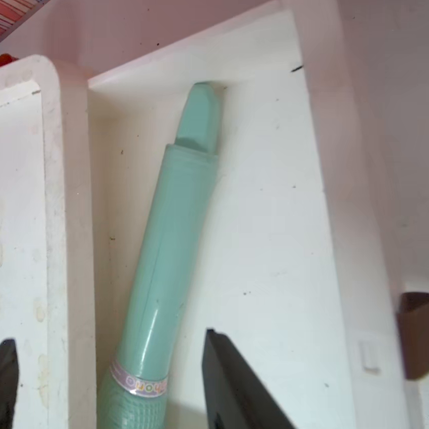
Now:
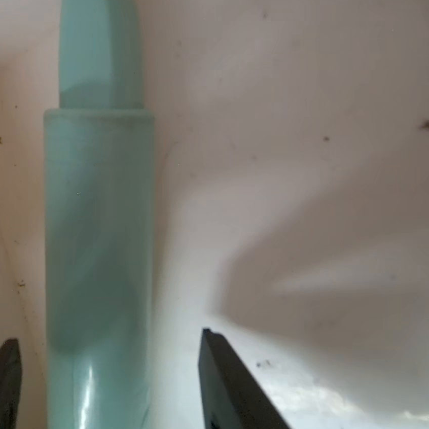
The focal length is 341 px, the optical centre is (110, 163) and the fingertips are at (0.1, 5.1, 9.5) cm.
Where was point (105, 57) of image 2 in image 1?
[204, 128]
